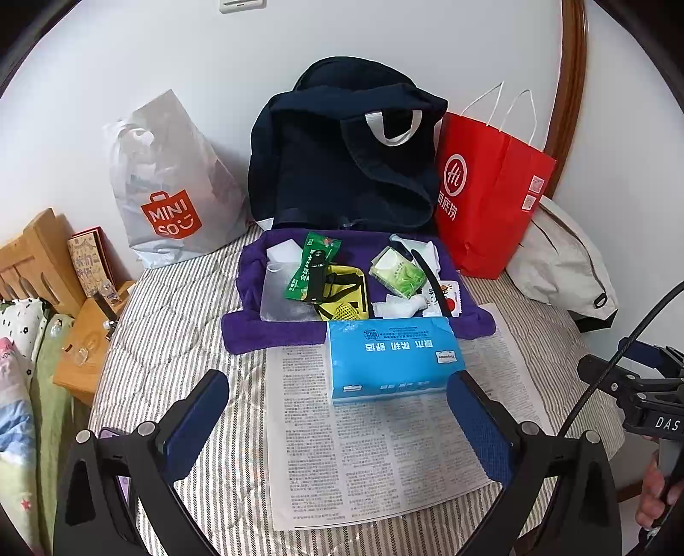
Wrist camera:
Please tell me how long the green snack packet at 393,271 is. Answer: That's around 8.1 centimetres.
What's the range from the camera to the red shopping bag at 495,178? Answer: Its depth is about 32.3 centimetres.
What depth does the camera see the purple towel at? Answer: 31.6 centimetres from the camera.
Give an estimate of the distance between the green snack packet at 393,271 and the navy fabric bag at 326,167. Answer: I get 25.1 centimetres.
